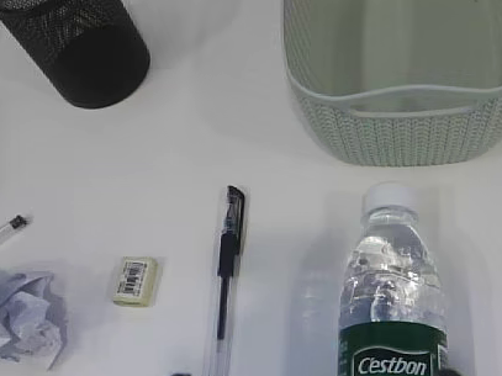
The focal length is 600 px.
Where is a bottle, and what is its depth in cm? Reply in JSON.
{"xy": [391, 322], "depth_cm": 31.7}
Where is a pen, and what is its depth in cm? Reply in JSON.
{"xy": [230, 252], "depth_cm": 40.5}
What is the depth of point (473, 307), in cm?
37.2
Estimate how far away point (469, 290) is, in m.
0.377
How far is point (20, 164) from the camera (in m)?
0.471
